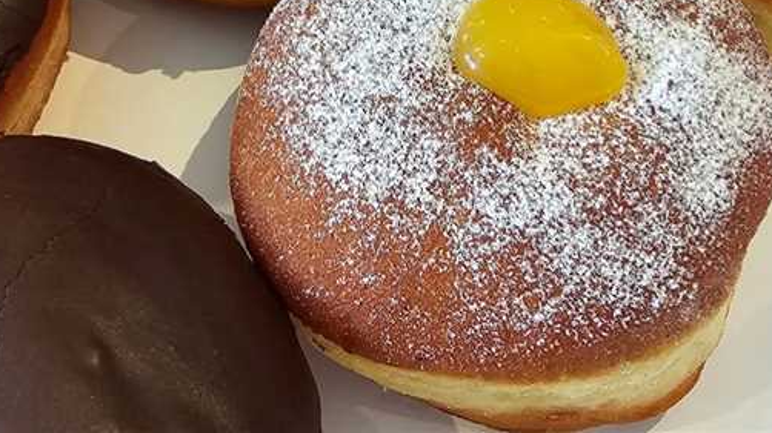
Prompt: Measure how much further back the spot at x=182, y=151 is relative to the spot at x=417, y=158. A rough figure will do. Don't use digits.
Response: forty-nine millimetres

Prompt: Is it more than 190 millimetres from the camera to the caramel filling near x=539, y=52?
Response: yes

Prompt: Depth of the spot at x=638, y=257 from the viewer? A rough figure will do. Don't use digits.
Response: two hundred eighty-nine millimetres

